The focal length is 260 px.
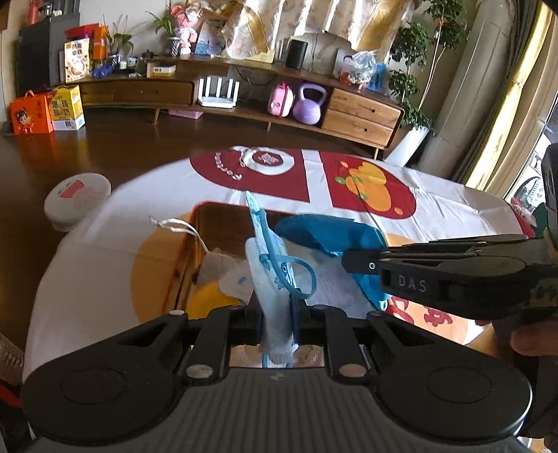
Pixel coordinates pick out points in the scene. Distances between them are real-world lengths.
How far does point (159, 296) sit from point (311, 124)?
1596 millimetres

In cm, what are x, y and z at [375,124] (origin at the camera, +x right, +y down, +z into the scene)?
(65.8, -72.3, 155.9)

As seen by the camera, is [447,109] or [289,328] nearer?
[289,328]

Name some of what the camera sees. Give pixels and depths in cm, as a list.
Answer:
- box (223, 223): 28.7 cm
- face mask (270, 271): 12.7 cm

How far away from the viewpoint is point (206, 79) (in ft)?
4.811

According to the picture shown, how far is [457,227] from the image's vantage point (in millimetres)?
484

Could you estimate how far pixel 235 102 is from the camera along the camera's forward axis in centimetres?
163.3

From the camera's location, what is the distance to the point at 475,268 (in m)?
0.095

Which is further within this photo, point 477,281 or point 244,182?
point 244,182

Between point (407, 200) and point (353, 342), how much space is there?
1.655ft

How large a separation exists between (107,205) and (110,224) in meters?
0.041

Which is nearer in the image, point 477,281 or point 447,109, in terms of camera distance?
point 477,281

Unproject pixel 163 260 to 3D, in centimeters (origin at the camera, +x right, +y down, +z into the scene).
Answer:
(-12.7, 3.1, 27.5)

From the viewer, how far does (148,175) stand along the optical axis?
378 millimetres

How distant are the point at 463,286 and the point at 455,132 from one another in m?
2.011

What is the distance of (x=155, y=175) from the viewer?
0.381 meters

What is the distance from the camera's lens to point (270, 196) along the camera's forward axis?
403 mm

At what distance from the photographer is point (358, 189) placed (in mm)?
477
